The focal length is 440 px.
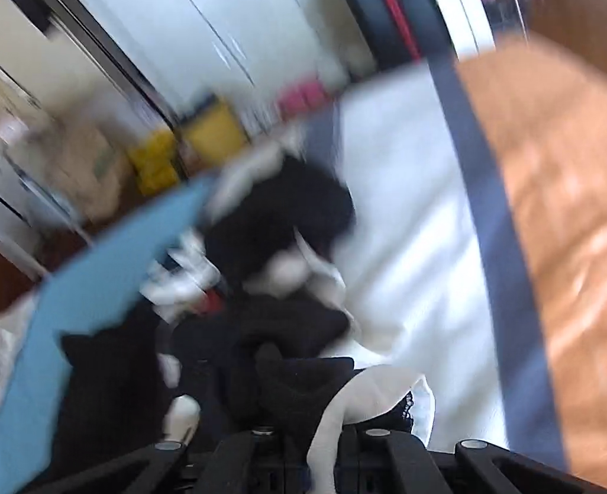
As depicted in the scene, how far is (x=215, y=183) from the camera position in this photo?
638 millimetres

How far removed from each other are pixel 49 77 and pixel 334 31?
133.5cm

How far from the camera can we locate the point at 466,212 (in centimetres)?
35.1

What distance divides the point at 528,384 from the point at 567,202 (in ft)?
0.52

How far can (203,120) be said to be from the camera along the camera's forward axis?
157.4 cm

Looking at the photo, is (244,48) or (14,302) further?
(244,48)

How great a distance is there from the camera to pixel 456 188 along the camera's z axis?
0.38m

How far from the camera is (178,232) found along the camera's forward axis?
60.1cm

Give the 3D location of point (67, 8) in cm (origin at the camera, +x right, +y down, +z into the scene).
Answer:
(-98.3, -103.9, 145.4)

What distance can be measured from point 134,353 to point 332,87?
1535mm

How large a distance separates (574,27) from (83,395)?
193.6 cm

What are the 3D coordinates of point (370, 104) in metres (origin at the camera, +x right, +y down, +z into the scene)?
(0.088, -0.193, 0.566)

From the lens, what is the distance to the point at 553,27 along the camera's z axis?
4.641 feet

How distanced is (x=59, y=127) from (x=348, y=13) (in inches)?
57.67

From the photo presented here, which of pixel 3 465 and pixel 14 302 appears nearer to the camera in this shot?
pixel 3 465

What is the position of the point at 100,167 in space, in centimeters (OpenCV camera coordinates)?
(-85.7, -35.8, 171.6)

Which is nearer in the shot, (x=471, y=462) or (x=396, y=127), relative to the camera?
(x=471, y=462)

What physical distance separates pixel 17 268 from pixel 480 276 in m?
1.75

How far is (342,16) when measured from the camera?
1.73 m

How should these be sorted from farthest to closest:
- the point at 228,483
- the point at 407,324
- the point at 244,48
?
the point at 244,48, the point at 407,324, the point at 228,483

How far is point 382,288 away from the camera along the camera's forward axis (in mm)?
346

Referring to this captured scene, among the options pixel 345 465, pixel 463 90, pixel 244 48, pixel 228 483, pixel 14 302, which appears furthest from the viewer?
pixel 244 48

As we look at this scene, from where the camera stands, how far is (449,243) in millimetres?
340
